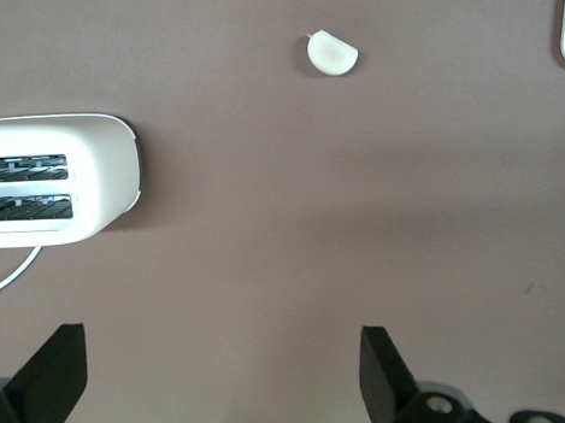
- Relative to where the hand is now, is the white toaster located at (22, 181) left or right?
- left
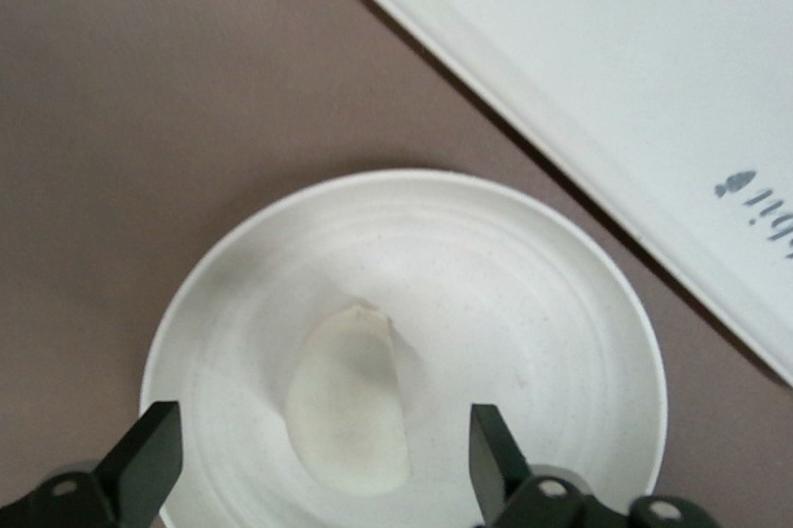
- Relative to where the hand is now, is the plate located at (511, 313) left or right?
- right
